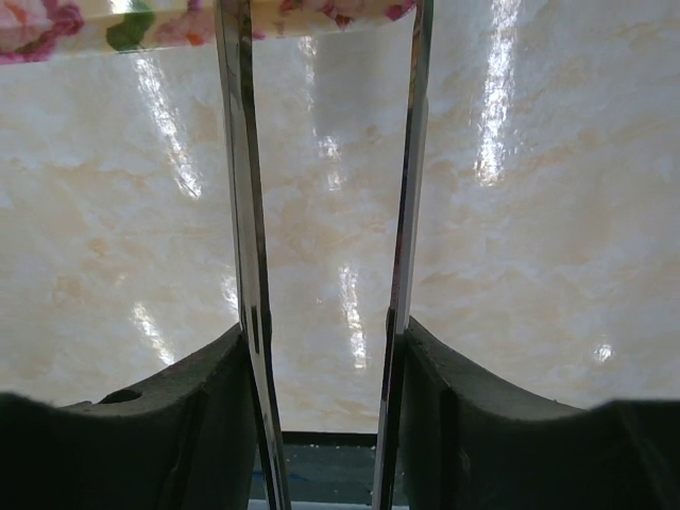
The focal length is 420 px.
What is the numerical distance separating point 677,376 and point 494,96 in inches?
9.42

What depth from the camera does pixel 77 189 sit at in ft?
0.726

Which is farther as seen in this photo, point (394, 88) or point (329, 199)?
point (329, 199)

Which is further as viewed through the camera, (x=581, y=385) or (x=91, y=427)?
(x=581, y=385)

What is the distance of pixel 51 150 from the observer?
20.7 centimetres

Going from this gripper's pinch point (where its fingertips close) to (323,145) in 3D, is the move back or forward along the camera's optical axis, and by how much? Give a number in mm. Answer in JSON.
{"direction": "forward", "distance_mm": 44}

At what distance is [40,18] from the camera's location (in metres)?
0.166

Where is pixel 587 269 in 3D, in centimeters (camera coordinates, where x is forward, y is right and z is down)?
(22.4, 13.4, 0.6)

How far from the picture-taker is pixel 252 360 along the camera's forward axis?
11.0 cm

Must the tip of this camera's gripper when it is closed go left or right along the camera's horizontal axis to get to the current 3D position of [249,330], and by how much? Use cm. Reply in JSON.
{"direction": "left", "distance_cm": 2.1}

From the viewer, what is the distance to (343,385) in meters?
0.314

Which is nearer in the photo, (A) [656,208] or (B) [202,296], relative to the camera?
(A) [656,208]

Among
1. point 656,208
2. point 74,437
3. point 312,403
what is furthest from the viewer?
point 312,403

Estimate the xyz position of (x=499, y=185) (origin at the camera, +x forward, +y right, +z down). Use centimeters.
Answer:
(19.8, 7.6, -3.5)

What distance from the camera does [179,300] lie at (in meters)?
0.270

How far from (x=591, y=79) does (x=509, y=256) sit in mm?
93

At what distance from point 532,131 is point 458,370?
0.439 feet

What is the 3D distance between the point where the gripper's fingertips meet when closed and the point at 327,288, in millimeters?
102

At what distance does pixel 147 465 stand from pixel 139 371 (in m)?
0.311

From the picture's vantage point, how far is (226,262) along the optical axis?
0.245 metres

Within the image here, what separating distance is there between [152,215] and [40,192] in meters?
0.061

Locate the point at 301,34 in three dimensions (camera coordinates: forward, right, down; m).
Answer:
(0.147, -0.014, -0.080)

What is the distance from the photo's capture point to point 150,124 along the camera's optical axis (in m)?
0.194

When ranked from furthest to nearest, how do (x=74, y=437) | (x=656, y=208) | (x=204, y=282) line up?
(x=204, y=282), (x=656, y=208), (x=74, y=437)

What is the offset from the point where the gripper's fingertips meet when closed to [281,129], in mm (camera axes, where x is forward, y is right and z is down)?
(41, -23, -79)

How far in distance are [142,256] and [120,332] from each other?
8.3 cm

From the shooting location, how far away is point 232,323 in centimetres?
28.0
